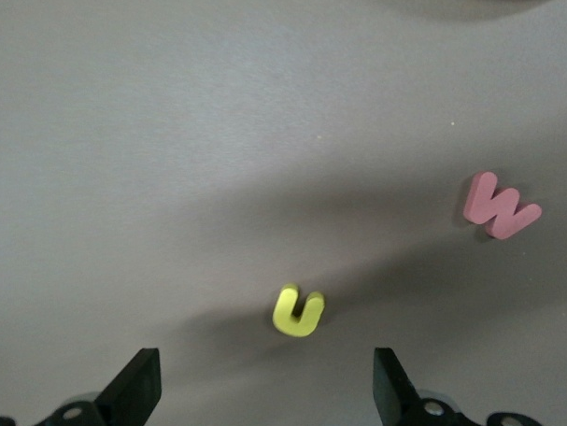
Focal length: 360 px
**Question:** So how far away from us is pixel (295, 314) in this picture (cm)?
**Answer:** The depth is 19.2 centimetres.

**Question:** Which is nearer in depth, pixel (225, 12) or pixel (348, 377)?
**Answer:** Pretty sure it's pixel (225, 12).

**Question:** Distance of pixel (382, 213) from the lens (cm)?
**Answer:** Roughly 18.3 centimetres from the viewpoint.

